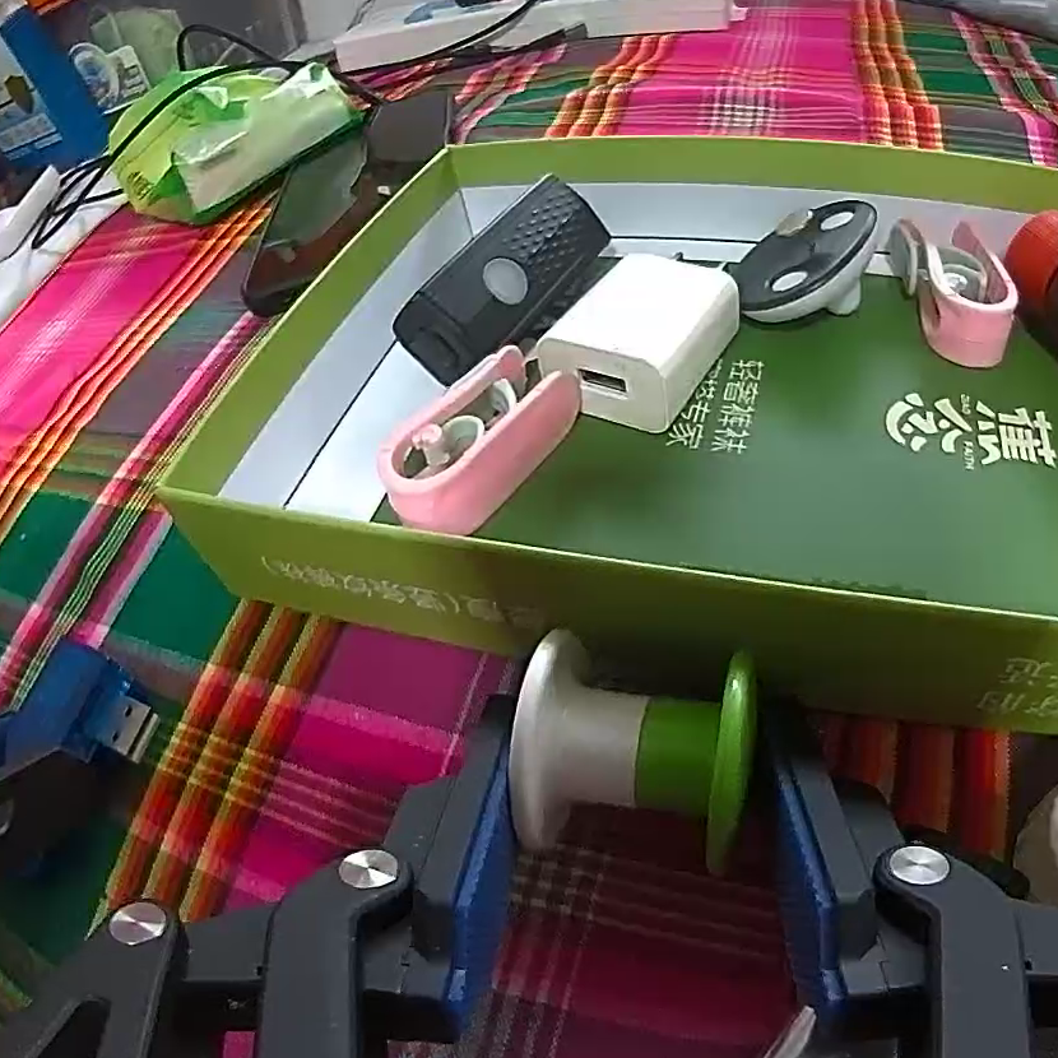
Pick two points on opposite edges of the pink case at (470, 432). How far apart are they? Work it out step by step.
Actual span ≈ 2.5 cm
Endpoints: (435, 399), (523, 482)
Apparent span = √((523 - 435)² + (482 - 399)²) = 121 px
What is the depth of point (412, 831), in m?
0.09
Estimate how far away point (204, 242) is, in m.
0.28
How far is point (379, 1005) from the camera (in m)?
0.06
